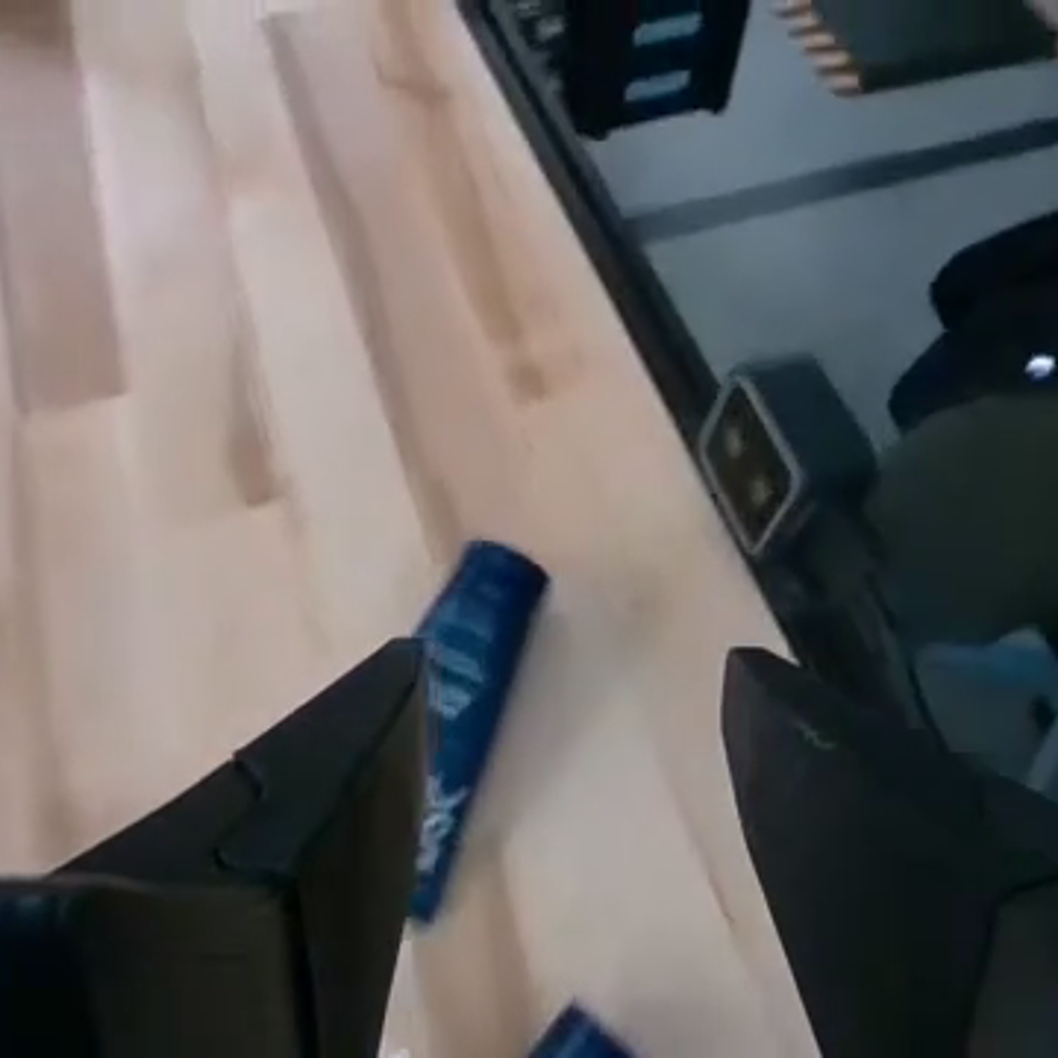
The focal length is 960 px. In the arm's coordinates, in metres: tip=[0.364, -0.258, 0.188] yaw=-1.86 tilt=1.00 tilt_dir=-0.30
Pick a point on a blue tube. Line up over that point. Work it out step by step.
Blue tube: at (465, 700)
Going straight down, the gripper lands at: (518, 1010)
Error right in the image ≈ -0.014 m
Error up in the image ≈ 0.073 m
Image right, in the arm's axes = (cos(yaw), sin(yaw)) = (cos(-1.86), sin(-1.86)) = (-0.285, -0.958)
Image up, in the arm's axes = (-sin(yaw), cos(yaw)) = (0.958, -0.285)
Move = error right × image right + error up × image up = -0.014 × (-0.285, -0.958) + 0.073 × (0.958, -0.285) = (0.074, -0.007) m
New position = tip + move = (0.364, -0.258) + (0.074, -0.007) = (0.438, -0.265) m
Length of the move = √(0.074² + (-0.007)²) = 0.074 m
Lined up to begin with (within 0.02 m)? 0.074 ≥ 0.02, so no
